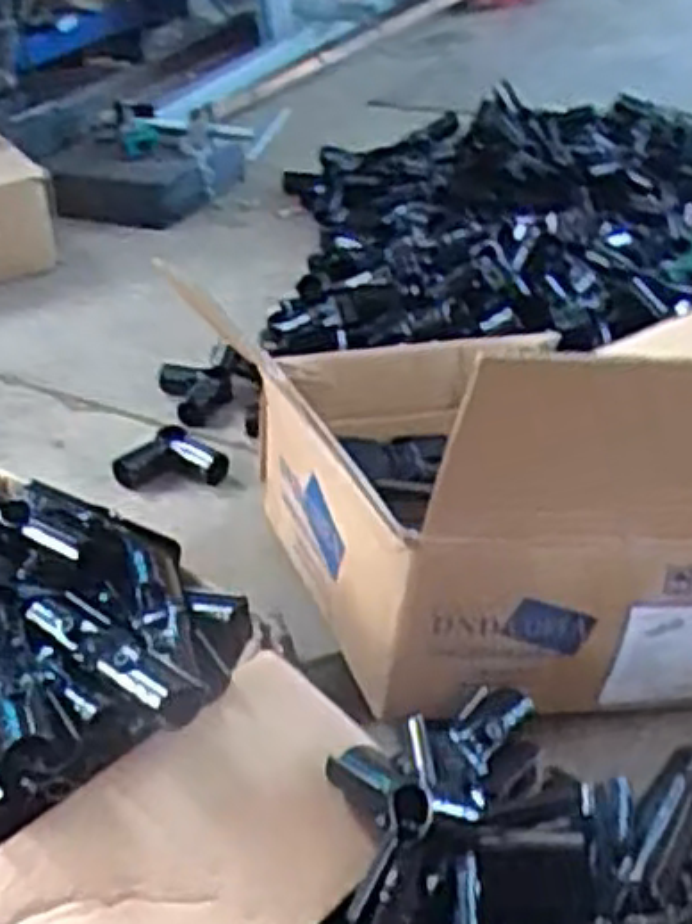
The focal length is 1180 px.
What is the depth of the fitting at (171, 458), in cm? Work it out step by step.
Edges: (111, 462), (229, 458)
Real size ≈ 11.3 cm
Size in pixels = √((229 - 111)² + (462 - 458)²) = 118 px
Distance from the camera = focal length × real size / size in pixels = 1180 × 11.3 / 118 = 113.0 cm
